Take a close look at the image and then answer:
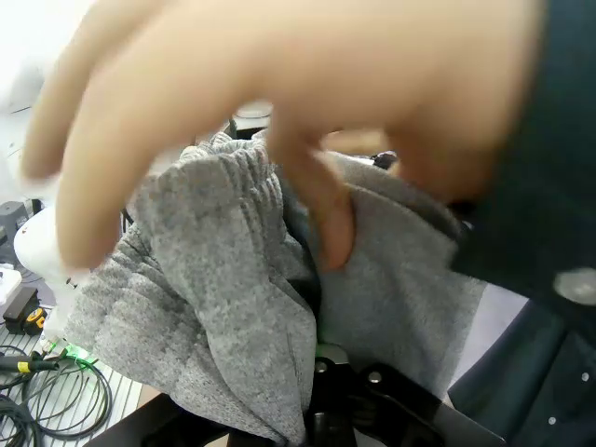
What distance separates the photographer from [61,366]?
596 mm

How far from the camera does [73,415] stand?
0.537 metres

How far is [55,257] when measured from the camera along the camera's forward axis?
21.24 inches

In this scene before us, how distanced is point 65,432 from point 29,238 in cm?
40.8

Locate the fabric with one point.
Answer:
(206,308)

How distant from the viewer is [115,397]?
0.619m

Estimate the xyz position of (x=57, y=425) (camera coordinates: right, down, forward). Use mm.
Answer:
(-516, 412, 501)

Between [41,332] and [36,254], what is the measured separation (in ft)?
1.167

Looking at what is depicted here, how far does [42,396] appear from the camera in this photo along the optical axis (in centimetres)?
54.4

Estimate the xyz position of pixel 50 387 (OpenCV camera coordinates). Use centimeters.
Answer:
(-57.7, 36.1, 57.3)

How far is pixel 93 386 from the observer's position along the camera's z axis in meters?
0.619

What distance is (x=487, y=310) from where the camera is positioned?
222.7cm

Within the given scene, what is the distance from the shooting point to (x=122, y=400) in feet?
2.017
